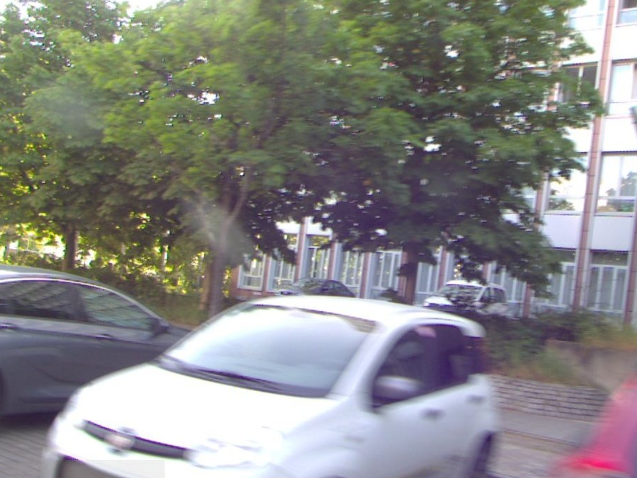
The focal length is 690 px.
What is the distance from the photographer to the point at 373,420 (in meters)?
3.83

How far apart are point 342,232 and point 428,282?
14.4 meters

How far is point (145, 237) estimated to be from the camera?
2033 cm

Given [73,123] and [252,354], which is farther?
[73,123]

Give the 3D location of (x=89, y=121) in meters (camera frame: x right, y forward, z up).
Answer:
(-5.32, 17.18, 2.59)

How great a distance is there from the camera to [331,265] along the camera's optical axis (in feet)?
104

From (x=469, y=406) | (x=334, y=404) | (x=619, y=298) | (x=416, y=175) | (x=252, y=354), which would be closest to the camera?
(x=334, y=404)

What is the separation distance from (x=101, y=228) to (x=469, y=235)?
445 inches

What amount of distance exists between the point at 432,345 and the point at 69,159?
13627mm

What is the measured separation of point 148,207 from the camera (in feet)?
64.1

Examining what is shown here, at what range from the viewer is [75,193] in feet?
60.3

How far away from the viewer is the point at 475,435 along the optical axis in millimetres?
5027

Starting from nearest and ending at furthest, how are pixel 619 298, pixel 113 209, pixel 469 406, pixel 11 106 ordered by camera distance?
pixel 469 406, pixel 113 209, pixel 11 106, pixel 619 298

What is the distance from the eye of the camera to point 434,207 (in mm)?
13086

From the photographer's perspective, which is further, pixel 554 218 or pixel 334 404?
pixel 554 218

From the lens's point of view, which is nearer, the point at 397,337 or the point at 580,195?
the point at 397,337

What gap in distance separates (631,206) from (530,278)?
1277 centimetres

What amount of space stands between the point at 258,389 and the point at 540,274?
11.0 metres

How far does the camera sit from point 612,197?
24.9m

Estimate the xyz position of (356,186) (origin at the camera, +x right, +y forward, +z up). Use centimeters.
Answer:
(81, 1449, 103)

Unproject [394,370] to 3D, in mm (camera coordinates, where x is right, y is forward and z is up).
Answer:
(504, 4468, -831)

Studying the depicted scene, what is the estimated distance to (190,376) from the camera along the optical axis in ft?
13.3

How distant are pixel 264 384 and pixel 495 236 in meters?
9.72
